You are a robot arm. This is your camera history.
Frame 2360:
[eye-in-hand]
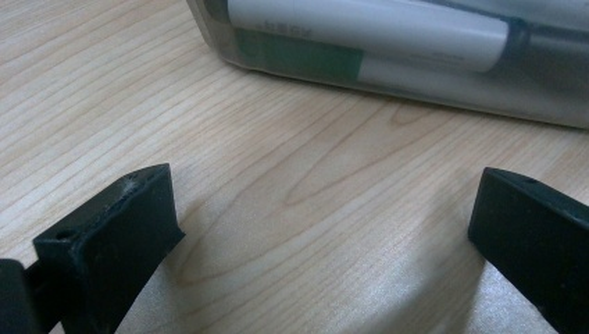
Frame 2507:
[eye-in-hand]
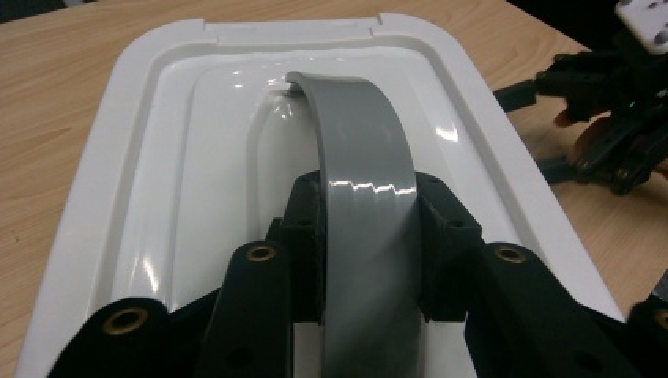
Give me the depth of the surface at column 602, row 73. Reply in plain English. 0.257m.
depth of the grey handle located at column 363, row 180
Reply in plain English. About 0.084m from the camera.
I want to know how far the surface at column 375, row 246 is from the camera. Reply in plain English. That's 0.080m.
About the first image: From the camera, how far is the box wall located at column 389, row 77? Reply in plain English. Its depth is about 0.105m.
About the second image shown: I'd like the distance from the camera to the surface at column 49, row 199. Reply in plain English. Approximately 0.264m.
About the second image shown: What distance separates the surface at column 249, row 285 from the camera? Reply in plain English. It's roughly 0.061m from the lens.
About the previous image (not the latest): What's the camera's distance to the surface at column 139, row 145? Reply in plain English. Roughly 0.111m from the viewpoint.
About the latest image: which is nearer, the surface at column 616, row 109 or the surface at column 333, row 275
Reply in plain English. It's the surface at column 333, row 275.
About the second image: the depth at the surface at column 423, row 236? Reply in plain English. Roughly 0.082m from the viewpoint.
